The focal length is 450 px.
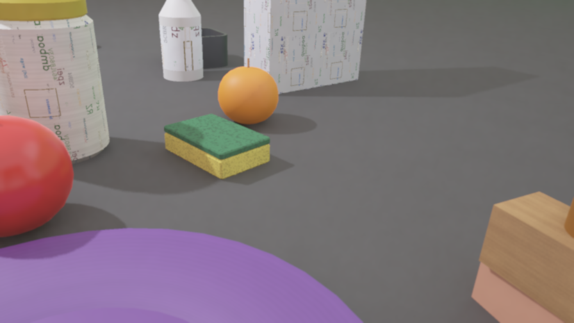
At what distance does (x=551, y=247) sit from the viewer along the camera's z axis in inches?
7.77

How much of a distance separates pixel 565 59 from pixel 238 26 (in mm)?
743

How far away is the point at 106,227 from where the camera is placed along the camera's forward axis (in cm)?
30.0

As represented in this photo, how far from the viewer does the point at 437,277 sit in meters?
0.27

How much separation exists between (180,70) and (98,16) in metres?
0.74

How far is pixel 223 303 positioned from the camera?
228 millimetres

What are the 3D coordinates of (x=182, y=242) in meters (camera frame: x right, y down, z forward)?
(-0.062, 0.048, 0.265)

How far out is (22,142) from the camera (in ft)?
0.86

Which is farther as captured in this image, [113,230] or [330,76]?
[330,76]

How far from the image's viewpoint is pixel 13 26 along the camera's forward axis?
12.90 inches

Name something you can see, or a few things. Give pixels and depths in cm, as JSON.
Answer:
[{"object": "sponge", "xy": [217, 145], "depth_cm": 37.4}]

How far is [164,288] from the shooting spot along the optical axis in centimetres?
23.7

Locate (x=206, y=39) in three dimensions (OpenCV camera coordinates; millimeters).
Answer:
(-126, -192, 702)

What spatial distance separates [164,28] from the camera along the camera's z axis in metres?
0.62

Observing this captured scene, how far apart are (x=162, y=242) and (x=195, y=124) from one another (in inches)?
6.88

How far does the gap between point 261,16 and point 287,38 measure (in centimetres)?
4.4

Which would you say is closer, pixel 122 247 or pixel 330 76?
pixel 122 247

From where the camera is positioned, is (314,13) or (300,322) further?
(314,13)
